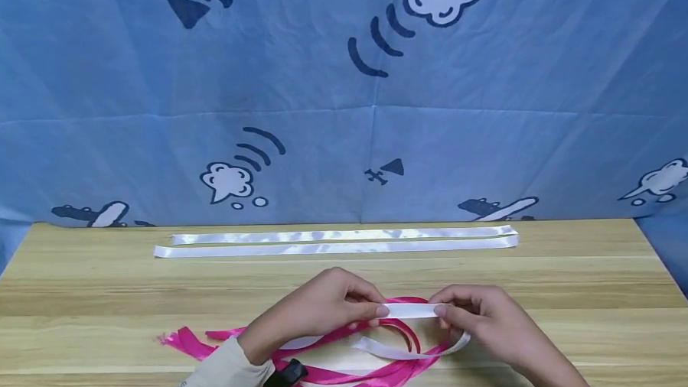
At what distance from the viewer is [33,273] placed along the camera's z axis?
0.535 meters

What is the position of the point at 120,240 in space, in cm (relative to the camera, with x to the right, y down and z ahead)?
(-36.2, 8.4, 57.9)

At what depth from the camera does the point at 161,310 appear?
1.620 ft

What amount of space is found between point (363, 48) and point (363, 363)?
1.347 ft

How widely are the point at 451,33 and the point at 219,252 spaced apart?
0.441 metres

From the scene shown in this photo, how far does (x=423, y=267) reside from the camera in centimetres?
55.0

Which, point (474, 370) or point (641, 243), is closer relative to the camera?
point (474, 370)

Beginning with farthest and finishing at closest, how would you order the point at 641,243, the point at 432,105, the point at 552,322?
1. the point at 641,243
2. the point at 552,322
3. the point at 432,105

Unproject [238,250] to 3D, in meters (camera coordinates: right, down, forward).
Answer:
(-0.164, 0.098, 0.555)

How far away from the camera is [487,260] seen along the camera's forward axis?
56.0cm

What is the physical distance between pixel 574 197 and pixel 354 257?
0.356 metres

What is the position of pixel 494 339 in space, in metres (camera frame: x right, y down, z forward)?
(0.147, 0.159, 0.353)

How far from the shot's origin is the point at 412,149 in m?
0.490

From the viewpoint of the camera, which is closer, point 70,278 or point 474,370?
point 474,370

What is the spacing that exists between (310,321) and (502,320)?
0.632 ft

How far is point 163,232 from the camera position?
23.22 inches

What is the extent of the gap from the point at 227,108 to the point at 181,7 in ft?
0.393

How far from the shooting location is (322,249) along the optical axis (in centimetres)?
56.8

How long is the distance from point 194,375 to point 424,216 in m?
0.405

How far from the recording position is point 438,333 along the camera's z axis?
0.490m

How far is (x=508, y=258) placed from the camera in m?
0.564

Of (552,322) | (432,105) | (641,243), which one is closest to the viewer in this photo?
(432,105)

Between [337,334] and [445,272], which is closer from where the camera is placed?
[337,334]
